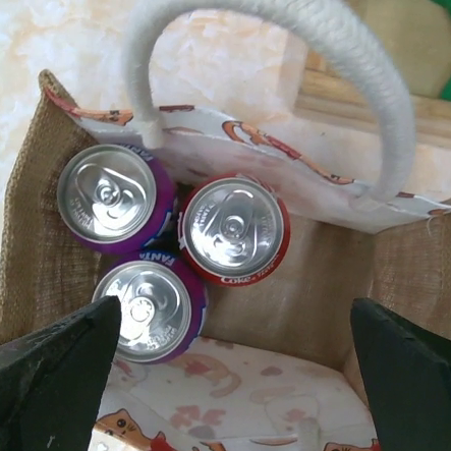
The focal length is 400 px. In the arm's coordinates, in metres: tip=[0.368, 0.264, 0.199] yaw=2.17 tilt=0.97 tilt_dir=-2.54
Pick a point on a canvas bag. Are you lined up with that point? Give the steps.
Canvas bag: at (270, 382)
Spot straight below the gripper: (239, 292)
Gap right in the image ~ 0.020 m
Gap up in the image ~ -0.056 m
Image right, in the arm's axes = (cos(yaw), sin(yaw)) = (cos(2.17), sin(2.17)) = (-0.564, 0.826)
Image up, in the arm's axes = (-sin(yaw), cos(yaw)) = (-0.826, -0.564)
Move = gap right * image right + gap up * image up = 0.020 * (-0.564, 0.826) + (-0.056) * (-0.826, -0.564) = (0.035, 0.048) m
Goal = tip + move = (0.368, 0.264) + (0.035, 0.048) = (0.403, 0.312) m
Length of the move = sqrt(0.035**2 + 0.048**2) = 0.059 m
Lined up (within 0.02 m)? 0.059 >= 0.02, so no
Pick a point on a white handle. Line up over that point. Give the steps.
White handle: at (326, 24)
Spot straight below the gripper: (239, 292)
Gap right in the image ~ 0.019 m
Gap up in the image ~ 0.057 m
Image right, in the arm's axes = (cos(yaw), sin(yaw)) = (cos(2.17), sin(2.17)) = (-0.564, 0.826)
Image up, in the arm's axes = (-sin(yaw), cos(yaw)) = (-0.826, -0.564)
Move = gap right * image right + gap up * image up = 0.019 * (-0.564, 0.826) + 0.057 * (-0.826, -0.564) = (-0.058, -0.016) m
Goal = tip + move = (0.368, 0.264) + (-0.058, -0.016) = (0.310, 0.248) m
Length of the move = sqrt((-0.058)**2 + (-0.016)**2) = 0.060 m
Lined up already (within 0.02 m)? 0.060 >= 0.02, so no
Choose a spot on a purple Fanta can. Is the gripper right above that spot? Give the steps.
Purple Fanta can: at (161, 294)
Spot straight below the gripper: (239, 292)
Gap right in the image ~ -0.041 m
Gap up in the image ~ 0.002 m
Image right, in the arm's axes = (cos(yaw), sin(yaw)) = (cos(2.17), sin(2.17)) = (-0.564, 0.826)
Image up, in the arm's axes = (-sin(yaw), cos(yaw)) = (-0.826, -0.564)
Move = gap right * image right + gap up * image up = -0.041 * (-0.564, 0.826) + 0.002 * (-0.826, -0.564) = (0.021, -0.035) m
Goal = tip + move = (0.368, 0.264) + (0.021, -0.035) = (0.389, 0.229) m
Length of the move = sqrt(0.021**2 + (-0.035)**2) = 0.041 m
Lined up (within 0.02 m)? 0.041 >= 0.02, so no
